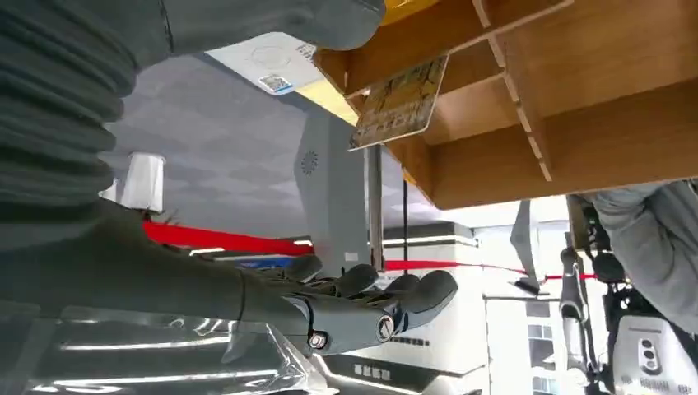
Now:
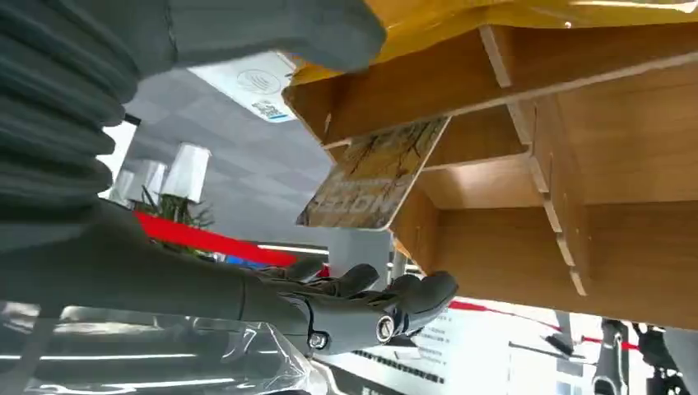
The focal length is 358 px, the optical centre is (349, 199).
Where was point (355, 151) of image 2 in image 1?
[377, 93]
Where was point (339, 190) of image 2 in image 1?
[376, 120]
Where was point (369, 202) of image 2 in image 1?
[406, 119]
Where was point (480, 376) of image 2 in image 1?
[461, 332]
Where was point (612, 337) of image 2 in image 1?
[571, 267]
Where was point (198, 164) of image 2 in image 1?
[154, 172]
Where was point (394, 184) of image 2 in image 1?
[422, 104]
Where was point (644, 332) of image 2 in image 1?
[595, 255]
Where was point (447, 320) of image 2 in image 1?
hidden
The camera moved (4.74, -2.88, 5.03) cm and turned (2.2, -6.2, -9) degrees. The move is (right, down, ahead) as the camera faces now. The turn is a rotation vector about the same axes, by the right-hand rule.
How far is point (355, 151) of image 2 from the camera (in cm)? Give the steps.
In image 1: (377, 93)
Lens distortion: small
Without the rotation = (377, 93) rotated by (-2.2, 6.2, 9) degrees = (431, 115)
Shift in x = 431 - 355 = 76 px
Pixels from centre = 431 - 349 = 82 px
Depth = (focal length * move right - pixels from centre * move ahead) / shift = (358 * 4.74 - 82 * 5.03) / 76 = (1696.92 - 412.46) / 76 = 1284.46 / 76 = 16.9 cm
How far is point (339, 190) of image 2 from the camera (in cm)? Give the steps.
In image 1: (376, 120)
Lens distortion: small
Without the rotation = (376, 120) rotated by (-2.2, 6.2, 9) degrees = (426, 141)
Shift in x = 426 - 339 = 87 px
Pixels from centre = 426 - 349 = 77 px
Depth = (focal length * move right - pixels from centre * move ahead) / shift = (358 * 4.74 - 77 * 5.03) / 87 = (1696.92 - 387.31) / 87 = 1309.61 / 87 = 15.1 cm
